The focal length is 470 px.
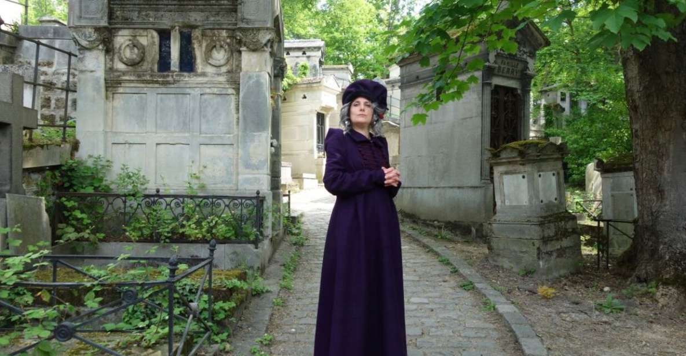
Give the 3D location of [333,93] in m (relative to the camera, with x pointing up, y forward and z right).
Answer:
(4.51, 25.19, -0.53)

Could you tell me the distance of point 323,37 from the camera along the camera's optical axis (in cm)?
3359

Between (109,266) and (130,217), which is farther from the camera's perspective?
(130,217)

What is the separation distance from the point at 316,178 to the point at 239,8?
17.3 m

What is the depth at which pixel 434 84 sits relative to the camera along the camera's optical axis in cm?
620

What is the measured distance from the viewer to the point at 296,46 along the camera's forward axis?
2755 centimetres

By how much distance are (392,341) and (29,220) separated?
385cm

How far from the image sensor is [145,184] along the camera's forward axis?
695cm

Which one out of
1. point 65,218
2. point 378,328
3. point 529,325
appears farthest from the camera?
point 65,218

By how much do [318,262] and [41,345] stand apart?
5.73 m

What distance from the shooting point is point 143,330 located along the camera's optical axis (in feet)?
12.4

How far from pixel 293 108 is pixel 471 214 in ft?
53.8

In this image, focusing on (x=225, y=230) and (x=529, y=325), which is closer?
(x=529, y=325)

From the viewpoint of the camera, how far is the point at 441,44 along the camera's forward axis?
18.9 feet

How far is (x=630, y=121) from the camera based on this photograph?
638 cm

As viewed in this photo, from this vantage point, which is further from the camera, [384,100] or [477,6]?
[477,6]

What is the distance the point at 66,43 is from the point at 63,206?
5243 millimetres

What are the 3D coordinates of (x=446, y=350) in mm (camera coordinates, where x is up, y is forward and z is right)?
(-1590, 4332, 948)

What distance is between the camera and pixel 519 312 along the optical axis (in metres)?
5.14

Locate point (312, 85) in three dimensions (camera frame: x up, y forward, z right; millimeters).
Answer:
(4817, 24406, -1591)

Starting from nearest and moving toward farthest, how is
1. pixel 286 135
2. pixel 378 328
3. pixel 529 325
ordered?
pixel 378 328
pixel 529 325
pixel 286 135

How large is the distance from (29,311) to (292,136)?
72.6ft

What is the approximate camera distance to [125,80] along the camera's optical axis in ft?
23.0
